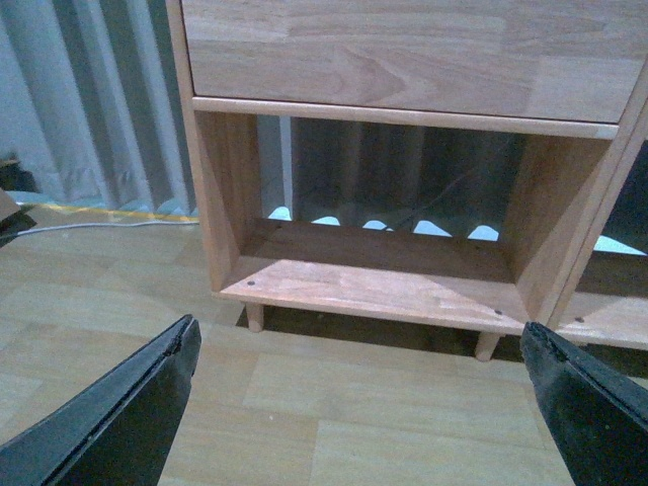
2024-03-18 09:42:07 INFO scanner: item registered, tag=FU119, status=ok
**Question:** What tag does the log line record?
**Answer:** FU119

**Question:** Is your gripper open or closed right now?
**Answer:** My gripper is open, with its two fingers wide apart.

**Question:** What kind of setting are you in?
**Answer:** I'm in an indoor room, facing a piece of furniture with an open compartment.

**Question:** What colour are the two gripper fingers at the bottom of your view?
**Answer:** Black

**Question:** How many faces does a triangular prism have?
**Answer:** Five faces

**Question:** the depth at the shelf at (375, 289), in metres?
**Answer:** 0.759

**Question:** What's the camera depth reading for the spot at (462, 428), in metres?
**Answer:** 0.667

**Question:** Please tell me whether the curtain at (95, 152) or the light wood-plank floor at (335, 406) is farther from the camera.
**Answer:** curtain

